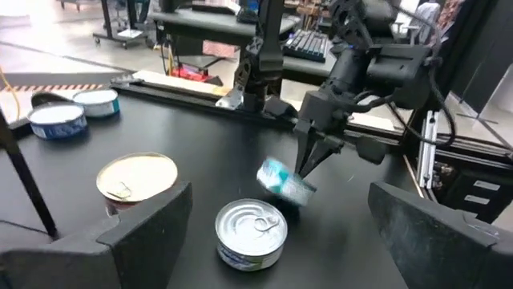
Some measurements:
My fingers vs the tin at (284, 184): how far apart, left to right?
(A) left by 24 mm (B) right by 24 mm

B

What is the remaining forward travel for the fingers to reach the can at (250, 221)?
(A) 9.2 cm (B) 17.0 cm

B

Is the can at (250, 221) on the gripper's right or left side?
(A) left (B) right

A

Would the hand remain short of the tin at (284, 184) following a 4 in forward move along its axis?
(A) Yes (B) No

A

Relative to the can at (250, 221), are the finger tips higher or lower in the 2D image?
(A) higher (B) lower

A

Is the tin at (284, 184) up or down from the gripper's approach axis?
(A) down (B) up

A

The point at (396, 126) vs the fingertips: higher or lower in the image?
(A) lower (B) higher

B

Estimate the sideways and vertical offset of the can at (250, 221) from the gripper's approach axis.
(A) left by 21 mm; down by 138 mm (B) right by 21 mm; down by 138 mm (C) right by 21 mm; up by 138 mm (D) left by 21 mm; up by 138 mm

A

